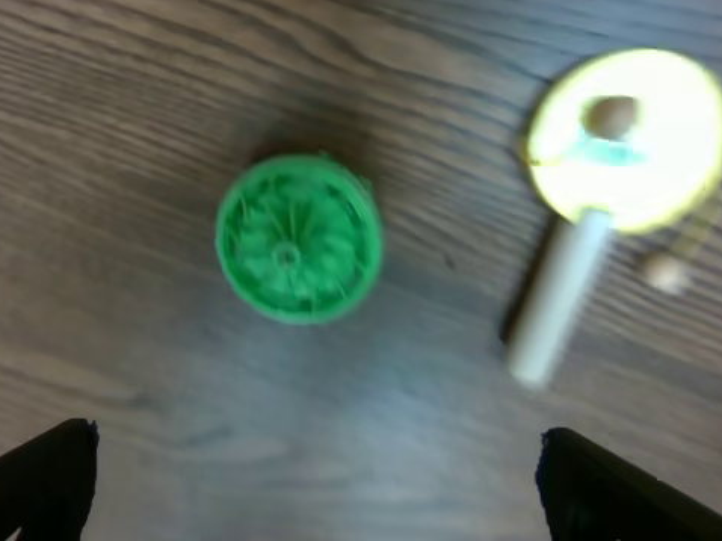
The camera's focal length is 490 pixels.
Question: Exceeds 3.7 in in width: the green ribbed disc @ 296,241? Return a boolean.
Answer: false

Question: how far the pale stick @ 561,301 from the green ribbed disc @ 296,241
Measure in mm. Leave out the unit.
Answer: 82

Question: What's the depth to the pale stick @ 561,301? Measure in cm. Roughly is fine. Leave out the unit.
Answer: 15

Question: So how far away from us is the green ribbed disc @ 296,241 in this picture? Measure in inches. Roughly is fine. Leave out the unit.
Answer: 6

